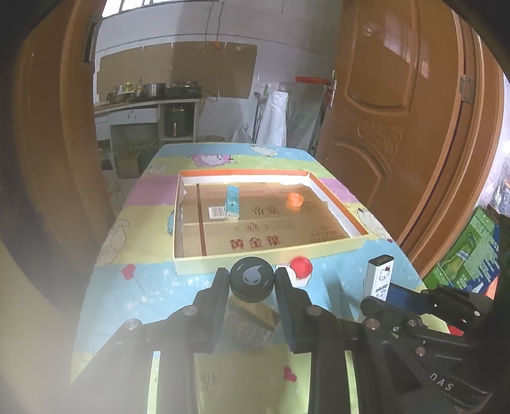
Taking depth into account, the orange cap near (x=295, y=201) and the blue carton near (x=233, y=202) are 11.9 cm apart.
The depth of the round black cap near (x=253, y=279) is 11.9 cm.
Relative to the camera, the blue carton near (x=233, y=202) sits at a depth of 32.2 cm.
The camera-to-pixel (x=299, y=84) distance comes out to 173.4 cm.
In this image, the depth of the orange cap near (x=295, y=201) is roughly 36.2 cm.
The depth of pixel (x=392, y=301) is 13.1 cm.
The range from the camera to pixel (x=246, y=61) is 155.3 cm.
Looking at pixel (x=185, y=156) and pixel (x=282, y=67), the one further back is pixel (x=282, y=67).
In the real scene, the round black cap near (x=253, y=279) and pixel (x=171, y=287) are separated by 13.6 cm, point to point.
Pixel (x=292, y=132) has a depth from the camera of 164.7 cm.
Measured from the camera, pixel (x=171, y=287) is 20.6 cm away.
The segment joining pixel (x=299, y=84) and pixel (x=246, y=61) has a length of 63.2 cm.
